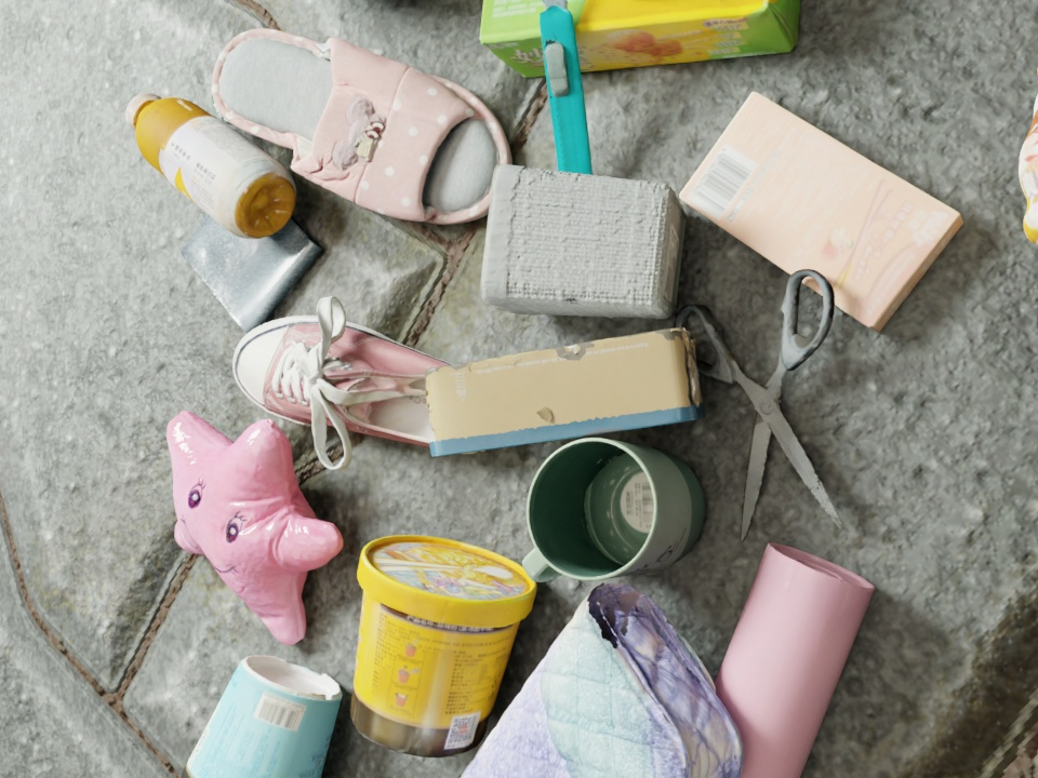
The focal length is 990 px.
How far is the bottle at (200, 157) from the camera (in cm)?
81.6
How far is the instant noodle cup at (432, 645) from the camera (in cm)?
66.5
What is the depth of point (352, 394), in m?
0.689
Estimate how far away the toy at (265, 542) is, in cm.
76.3
